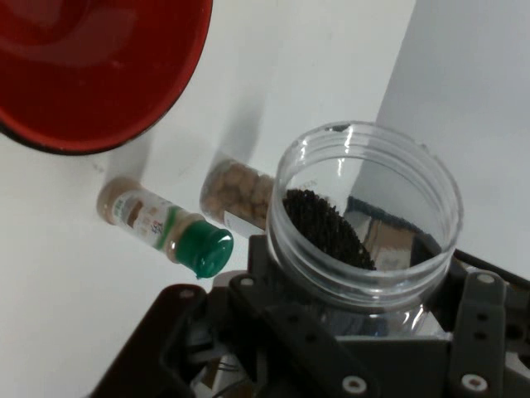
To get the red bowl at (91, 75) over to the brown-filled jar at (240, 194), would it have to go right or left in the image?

right

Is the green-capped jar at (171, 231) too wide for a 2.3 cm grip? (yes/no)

yes

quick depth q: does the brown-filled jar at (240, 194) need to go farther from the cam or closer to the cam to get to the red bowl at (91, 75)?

closer

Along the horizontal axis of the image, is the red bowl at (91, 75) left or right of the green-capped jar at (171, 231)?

left

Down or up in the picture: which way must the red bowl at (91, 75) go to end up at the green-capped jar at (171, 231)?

down

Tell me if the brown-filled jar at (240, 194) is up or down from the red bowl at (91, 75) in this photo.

down

